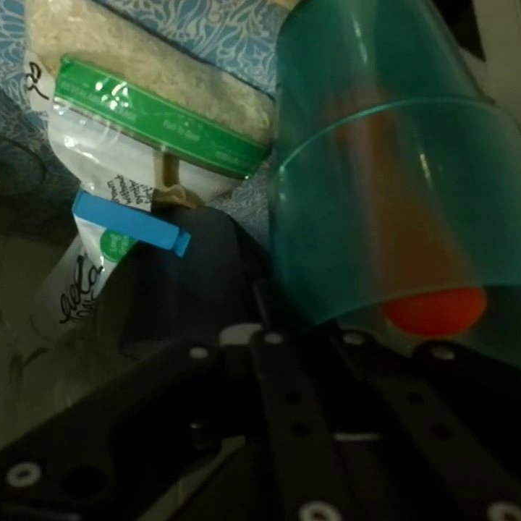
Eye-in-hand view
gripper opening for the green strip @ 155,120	0.019 metres
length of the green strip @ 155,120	0.099 metres
